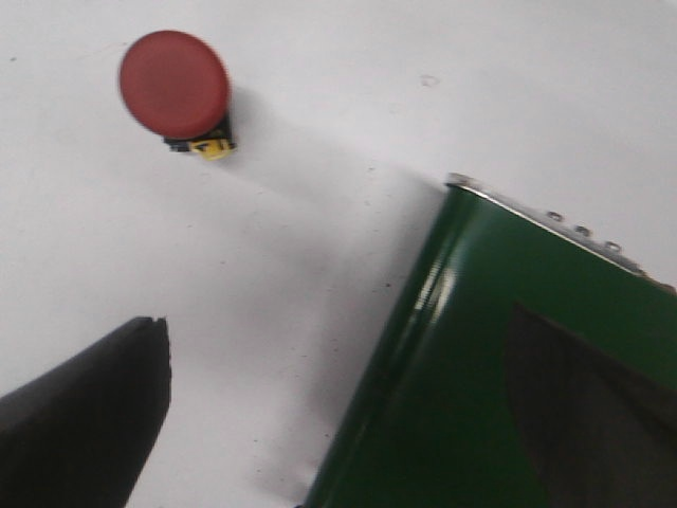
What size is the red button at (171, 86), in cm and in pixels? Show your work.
Physical size ≈ 3.6 cm
Endpoints: (138, 120), (210, 49)
Size in pixels = √((210 − 138)² + (120 − 49)²) = 101 px
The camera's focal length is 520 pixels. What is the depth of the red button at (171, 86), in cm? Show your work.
Depth = focal length × physical size / size in pixels = 520 × 3.6 / 101 = 18.5 cm
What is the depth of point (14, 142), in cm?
25.0
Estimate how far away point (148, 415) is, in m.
0.099
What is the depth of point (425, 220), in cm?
27.4
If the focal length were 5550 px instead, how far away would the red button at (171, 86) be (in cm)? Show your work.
Depth = focal length × physical size / size in pixels = 5550 × 3.6 / 101 = 197.8 cm
